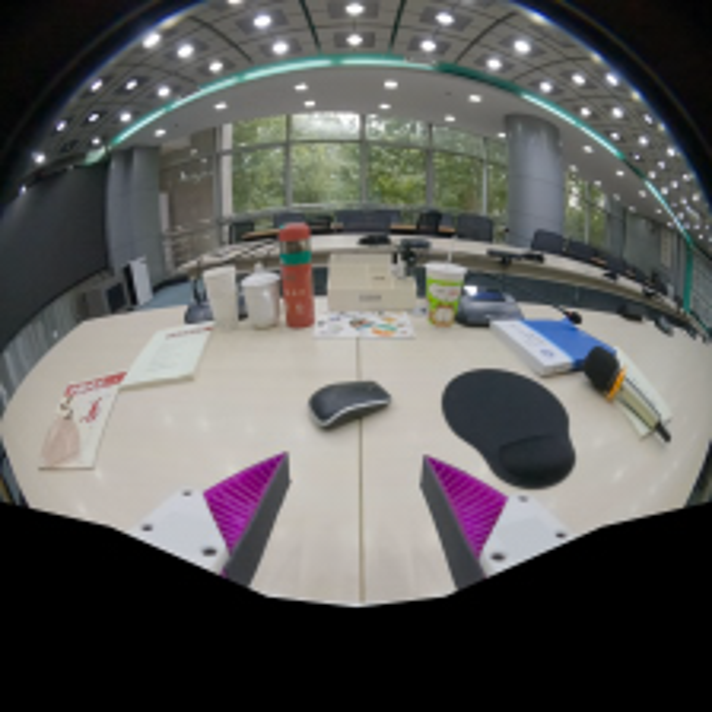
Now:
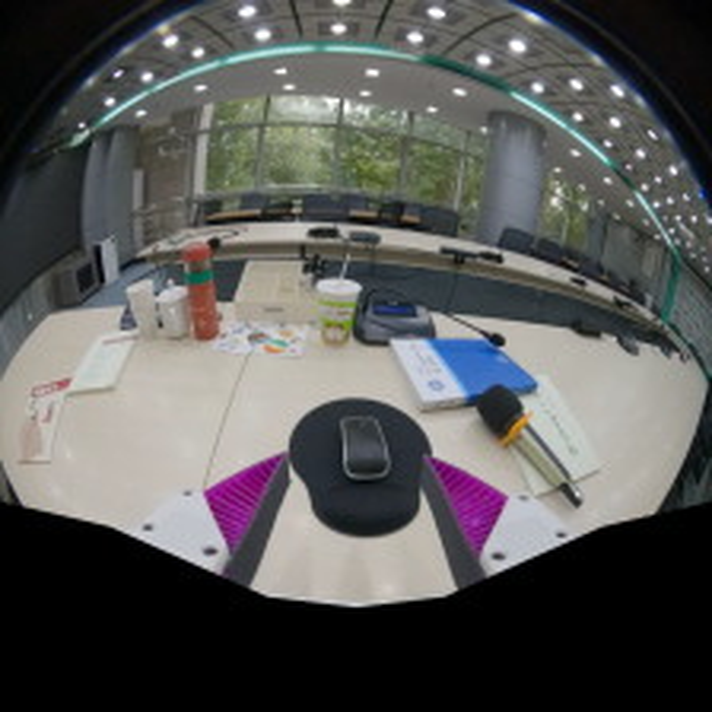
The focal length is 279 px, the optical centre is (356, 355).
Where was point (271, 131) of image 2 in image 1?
[294, 151]
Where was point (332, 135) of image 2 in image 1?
[351, 152]
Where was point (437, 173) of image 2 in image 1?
[458, 183]
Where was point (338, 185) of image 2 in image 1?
[367, 201]
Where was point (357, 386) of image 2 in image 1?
[480, 359]
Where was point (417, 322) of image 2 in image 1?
[507, 306]
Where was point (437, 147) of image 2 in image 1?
[456, 157]
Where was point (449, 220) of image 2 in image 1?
[484, 227]
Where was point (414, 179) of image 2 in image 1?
[436, 192]
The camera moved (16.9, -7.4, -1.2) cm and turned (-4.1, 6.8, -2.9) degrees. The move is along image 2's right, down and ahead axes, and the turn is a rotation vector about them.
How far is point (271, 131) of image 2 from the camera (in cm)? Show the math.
Same point in image 1: (294, 151)
Lens distortion: too large to triangulate
Depth by eye ≈ 364.9 cm
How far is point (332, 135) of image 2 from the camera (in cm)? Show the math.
Same point in image 1: (351, 152)
Lens distortion: too large to triangulate
Depth by eye ≈ 389.5 cm
